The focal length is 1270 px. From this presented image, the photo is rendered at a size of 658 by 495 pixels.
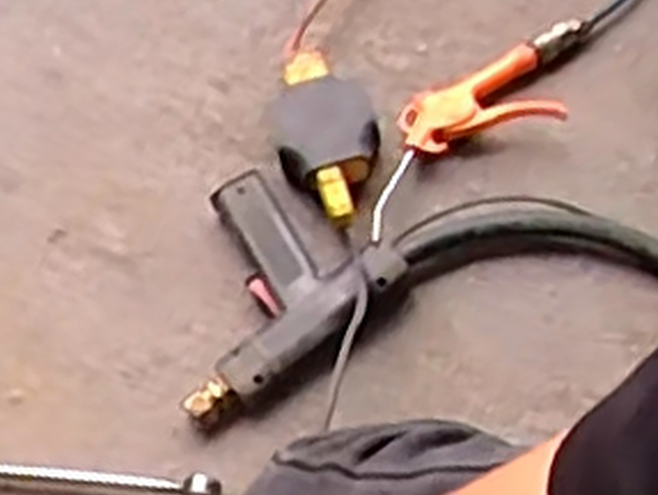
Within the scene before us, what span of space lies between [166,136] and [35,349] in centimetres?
21.2

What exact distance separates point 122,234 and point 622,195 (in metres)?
0.409

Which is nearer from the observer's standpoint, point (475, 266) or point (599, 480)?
point (599, 480)

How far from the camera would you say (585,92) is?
1.077 m

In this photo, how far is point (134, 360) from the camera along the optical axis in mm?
1012

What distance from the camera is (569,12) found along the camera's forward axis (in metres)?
1.087

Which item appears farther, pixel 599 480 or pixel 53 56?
pixel 53 56

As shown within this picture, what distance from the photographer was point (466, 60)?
1.103 metres

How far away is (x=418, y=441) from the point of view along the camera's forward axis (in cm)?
45.9

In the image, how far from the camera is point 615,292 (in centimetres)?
98.3

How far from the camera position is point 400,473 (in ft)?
1.429

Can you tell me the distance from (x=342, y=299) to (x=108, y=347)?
0.654 feet

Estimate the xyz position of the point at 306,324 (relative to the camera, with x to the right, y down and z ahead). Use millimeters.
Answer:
(-17, 58, 969)

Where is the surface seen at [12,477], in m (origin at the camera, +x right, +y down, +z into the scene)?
(-0.236, 0.172, 0.953)

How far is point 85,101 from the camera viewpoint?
3.672ft

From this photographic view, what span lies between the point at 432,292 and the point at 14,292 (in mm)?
344

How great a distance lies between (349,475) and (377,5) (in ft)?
2.419

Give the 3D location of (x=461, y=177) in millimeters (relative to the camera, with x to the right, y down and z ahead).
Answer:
(108, -57, 1033)

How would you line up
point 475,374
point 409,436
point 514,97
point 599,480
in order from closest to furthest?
point 599,480, point 409,436, point 475,374, point 514,97

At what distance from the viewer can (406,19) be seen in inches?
43.82

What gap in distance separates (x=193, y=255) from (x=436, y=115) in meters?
0.232

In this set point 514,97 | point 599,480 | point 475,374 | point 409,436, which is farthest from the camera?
point 514,97

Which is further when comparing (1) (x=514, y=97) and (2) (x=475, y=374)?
(1) (x=514, y=97)
